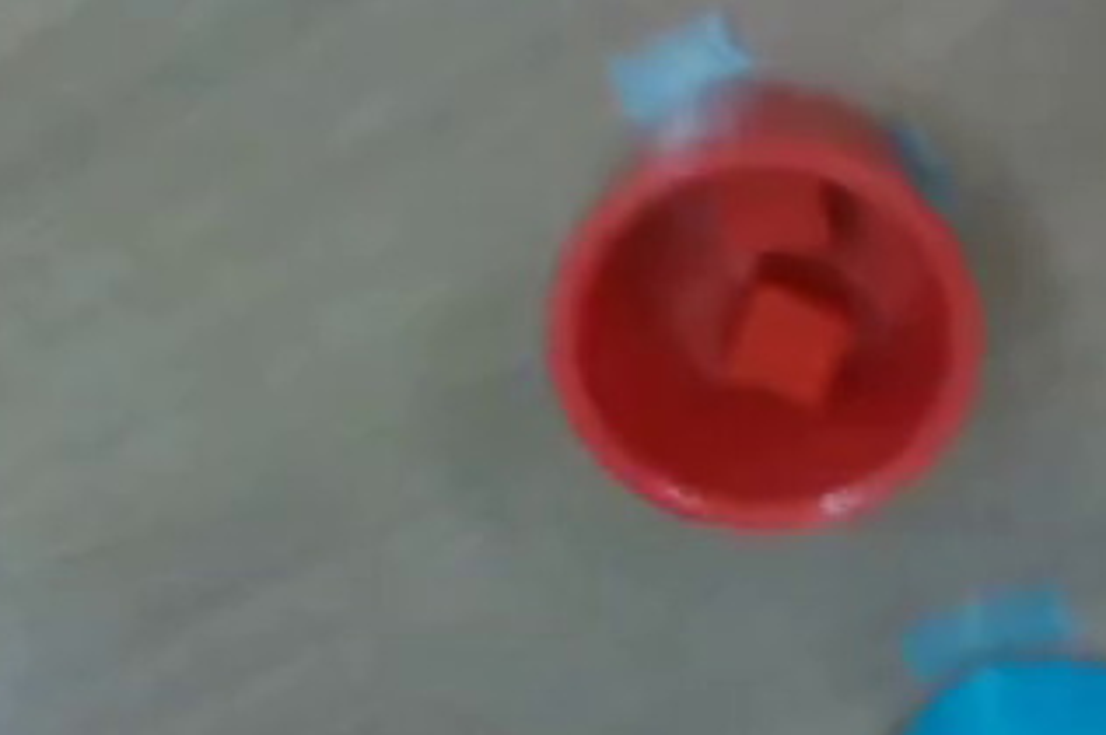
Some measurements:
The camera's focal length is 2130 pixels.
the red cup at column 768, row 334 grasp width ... 0.09 m.
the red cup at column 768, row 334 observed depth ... 0.52 m.
